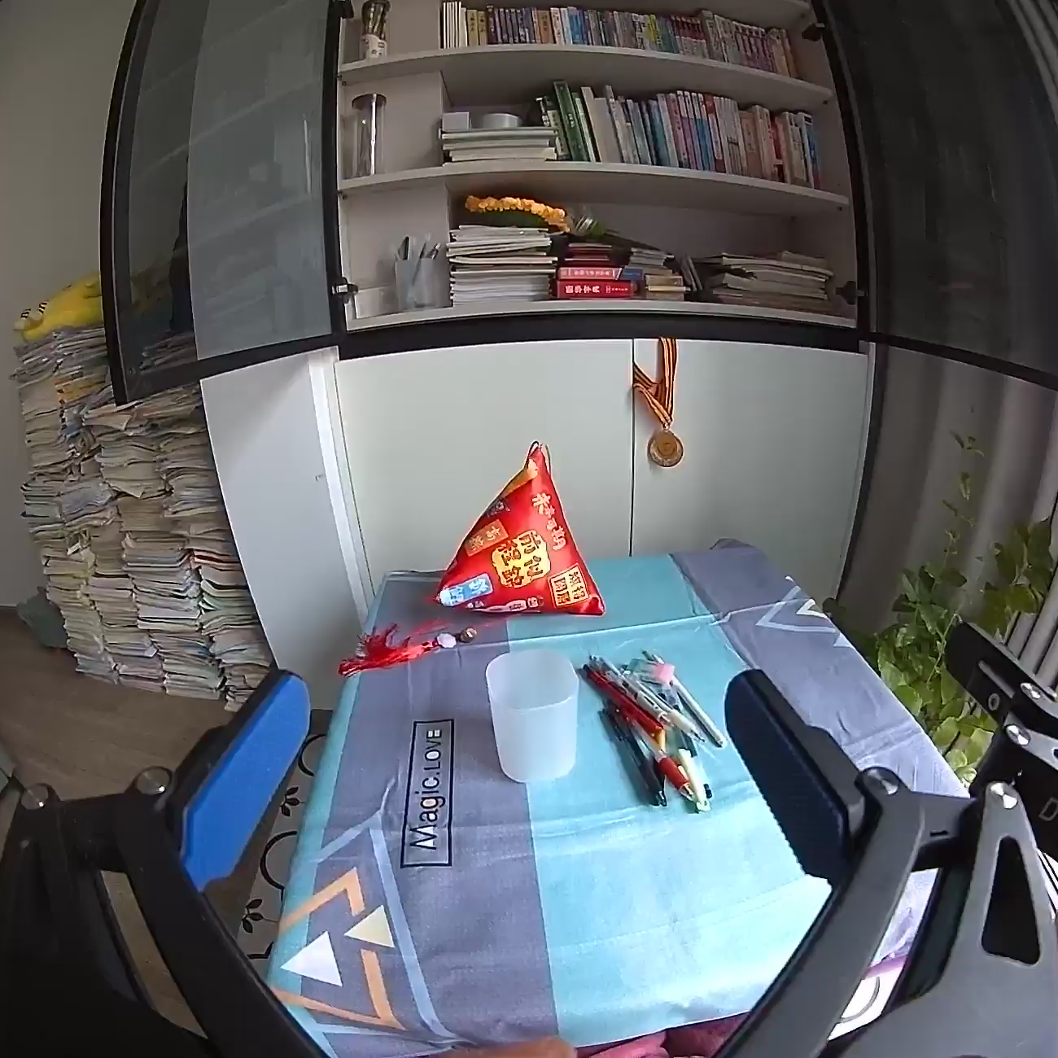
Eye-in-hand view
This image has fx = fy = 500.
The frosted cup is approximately 6.3 cm in width.
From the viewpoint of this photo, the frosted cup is 41.1 cm away.
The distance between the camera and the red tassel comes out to 54.9 cm.
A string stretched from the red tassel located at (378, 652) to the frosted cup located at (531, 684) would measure 22.2 cm.
